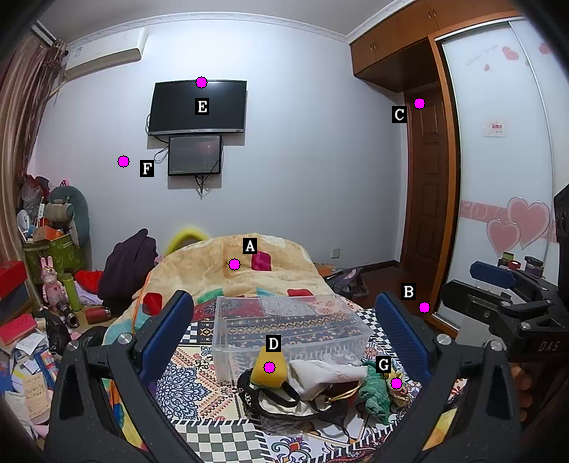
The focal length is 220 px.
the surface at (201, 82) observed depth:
1.3 m.
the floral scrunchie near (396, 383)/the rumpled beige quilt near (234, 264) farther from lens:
The rumpled beige quilt.
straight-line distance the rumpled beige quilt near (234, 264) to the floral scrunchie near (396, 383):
0.7 m.
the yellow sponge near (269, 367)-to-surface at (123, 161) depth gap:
1.1 m.
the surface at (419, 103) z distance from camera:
1.7 m.
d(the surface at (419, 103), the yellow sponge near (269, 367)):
2.5 m.
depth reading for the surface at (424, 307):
1.5 m.
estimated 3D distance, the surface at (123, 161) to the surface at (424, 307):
2.6 m.
